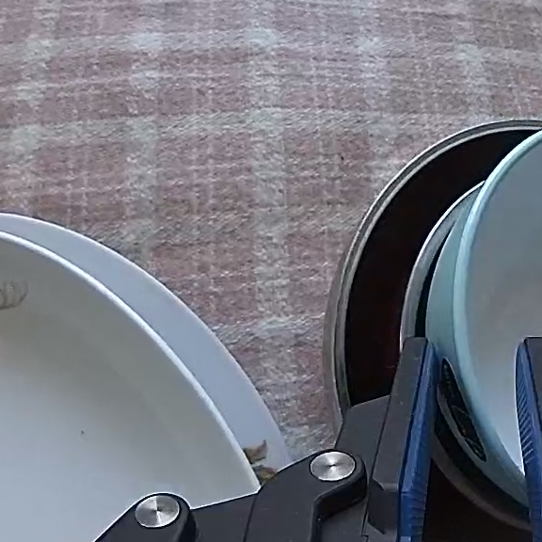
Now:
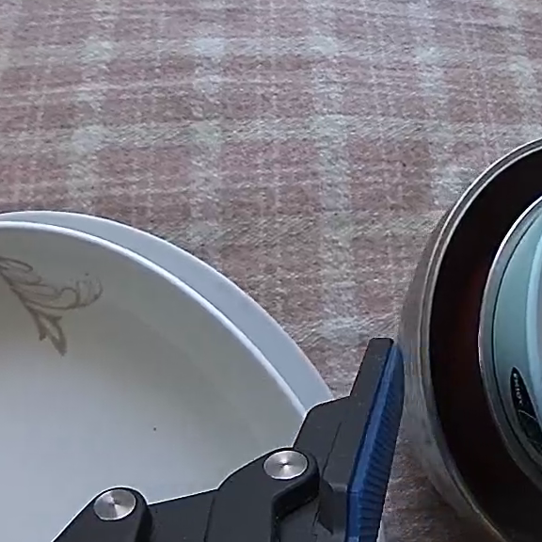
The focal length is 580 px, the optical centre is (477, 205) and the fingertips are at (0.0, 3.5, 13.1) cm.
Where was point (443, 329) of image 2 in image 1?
[364, 325]
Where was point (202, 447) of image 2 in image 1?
[128, 450]
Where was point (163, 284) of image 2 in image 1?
[82, 285]
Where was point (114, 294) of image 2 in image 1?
[39, 295]
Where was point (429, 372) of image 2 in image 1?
[343, 370]
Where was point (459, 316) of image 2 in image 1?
[386, 311]
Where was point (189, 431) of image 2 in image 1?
[113, 434]
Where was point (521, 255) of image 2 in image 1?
[451, 244]
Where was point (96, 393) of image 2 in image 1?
[26, 395]
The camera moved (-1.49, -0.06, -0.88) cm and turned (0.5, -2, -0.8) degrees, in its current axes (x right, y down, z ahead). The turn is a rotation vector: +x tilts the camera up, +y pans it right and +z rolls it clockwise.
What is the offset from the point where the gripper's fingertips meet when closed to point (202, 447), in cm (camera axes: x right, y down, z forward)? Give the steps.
Match in image 1: (128, 450)
Lens distortion: too large to triangulate
Estimated depth ~ 13.8 cm
Right of the camera ~ -7.6 cm
Down from the camera ~ 6.7 cm
Offset = (right, down, depth) - fingertips = (-7.6, 6.7, 13.8) - (0.0, 3.5, 13.1) = (-7.6, 3.2, 0.7) cm
Would the fingertips close on that exact spot? no
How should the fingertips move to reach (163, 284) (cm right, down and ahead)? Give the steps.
Match in image 1: (82, 285)
Lens distortion: too large to triangulate
Estimated depth ~ 13.0 cm
Right of the camera ~ -7.9 cm
Down from the camera ~ 2.0 cm
Offset = (right, down, depth) - fingertips = (-7.9, 2.0, 13.0) - (0.0, 3.5, 13.1) = (-7.9, -1.5, -0.1) cm
Would the fingertips close on that exact spot? no
